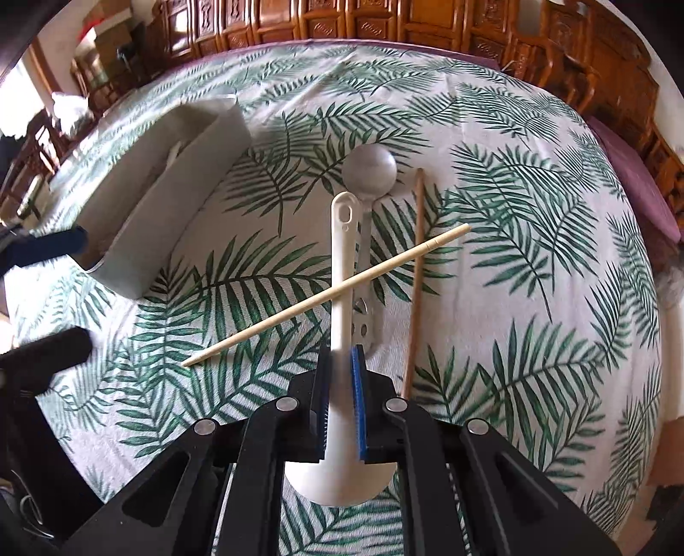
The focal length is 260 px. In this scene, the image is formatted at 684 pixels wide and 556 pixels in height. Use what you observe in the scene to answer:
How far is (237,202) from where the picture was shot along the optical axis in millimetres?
198

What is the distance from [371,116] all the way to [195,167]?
185 millimetres

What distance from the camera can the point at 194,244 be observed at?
185mm

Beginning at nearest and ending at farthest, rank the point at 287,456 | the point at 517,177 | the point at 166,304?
the point at 287,456 < the point at 166,304 < the point at 517,177

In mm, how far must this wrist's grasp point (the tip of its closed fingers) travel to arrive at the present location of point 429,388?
52

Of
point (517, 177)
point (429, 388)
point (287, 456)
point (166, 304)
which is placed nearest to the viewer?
point (287, 456)

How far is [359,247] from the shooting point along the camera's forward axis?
0.563ft

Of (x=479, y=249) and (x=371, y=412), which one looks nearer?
(x=371, y=412)

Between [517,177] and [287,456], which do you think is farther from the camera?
[517,177]

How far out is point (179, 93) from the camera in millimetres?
367

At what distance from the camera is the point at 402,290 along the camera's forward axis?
158 mm

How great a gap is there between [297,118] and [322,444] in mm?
297

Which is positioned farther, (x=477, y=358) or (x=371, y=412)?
(x=477, y=358)

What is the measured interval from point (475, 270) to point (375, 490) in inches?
5.71

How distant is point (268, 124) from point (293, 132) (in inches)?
1.64

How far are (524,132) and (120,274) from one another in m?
0.444

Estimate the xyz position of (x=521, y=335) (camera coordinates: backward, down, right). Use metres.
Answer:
(-0.140, 0.030, 0.117)

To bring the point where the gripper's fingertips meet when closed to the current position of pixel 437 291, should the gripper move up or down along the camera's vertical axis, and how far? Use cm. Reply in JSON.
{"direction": "up", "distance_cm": 3.5}

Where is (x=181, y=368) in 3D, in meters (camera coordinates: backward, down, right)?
(-0.146, 0.053, -0.105)

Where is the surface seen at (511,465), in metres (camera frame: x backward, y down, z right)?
(-0.047, 0.047, 0.046)

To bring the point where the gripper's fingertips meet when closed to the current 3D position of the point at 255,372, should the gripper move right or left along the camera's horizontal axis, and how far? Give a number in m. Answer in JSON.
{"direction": "left", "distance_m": 0.051}

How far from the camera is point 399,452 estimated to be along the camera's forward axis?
0.212ft

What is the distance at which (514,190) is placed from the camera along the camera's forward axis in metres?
0.188

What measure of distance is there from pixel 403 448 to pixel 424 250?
10.5cm

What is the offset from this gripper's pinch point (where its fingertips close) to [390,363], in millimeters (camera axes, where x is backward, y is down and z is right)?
(-12, 5, 27)

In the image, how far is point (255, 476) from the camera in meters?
0.048

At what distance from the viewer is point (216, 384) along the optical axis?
0.464ft
